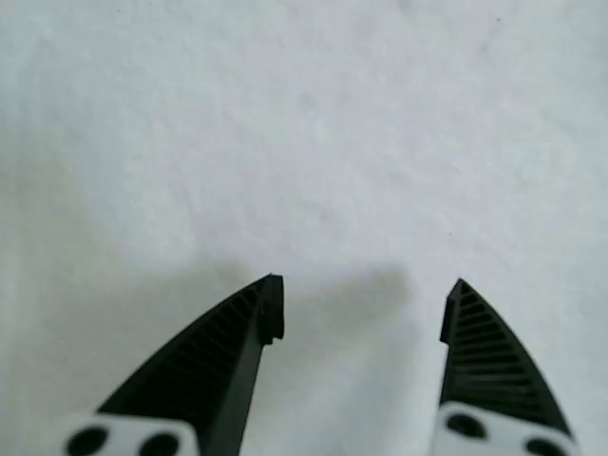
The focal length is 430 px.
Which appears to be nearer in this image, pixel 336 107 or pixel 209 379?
pixel 209 379

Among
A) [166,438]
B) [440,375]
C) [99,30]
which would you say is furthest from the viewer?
[99,30]

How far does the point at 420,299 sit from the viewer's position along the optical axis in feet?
0.449

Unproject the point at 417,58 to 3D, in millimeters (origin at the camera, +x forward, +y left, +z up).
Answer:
(147, -38, 58)

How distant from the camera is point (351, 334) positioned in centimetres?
13.7

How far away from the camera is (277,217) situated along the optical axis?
143mm

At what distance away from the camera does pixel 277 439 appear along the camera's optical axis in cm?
13.5

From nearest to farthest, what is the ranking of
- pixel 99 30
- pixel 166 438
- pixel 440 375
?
pixel 166 438 → pixel 440 375 → pixel 99 30

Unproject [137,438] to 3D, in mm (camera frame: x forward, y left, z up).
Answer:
(73, 28, -36)

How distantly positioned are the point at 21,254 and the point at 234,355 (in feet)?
0.320

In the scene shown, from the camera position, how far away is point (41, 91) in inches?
6.04

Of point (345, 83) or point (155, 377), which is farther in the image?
point (345, 83)

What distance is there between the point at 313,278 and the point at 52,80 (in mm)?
117

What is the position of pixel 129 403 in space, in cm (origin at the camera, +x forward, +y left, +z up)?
(8.3, 3.4, -3.4)

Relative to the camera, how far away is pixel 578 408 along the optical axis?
0.131m

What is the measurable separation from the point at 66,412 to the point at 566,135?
0.187 m

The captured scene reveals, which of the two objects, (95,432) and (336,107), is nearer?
(95,432)

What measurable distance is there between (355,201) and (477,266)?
1.72 inches

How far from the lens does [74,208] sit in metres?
0.148

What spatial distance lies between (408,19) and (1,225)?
0.157 meters

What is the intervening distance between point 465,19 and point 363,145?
5.6 centimetres

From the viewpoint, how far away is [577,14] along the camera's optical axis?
0.476ft

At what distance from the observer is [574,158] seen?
0.139 m
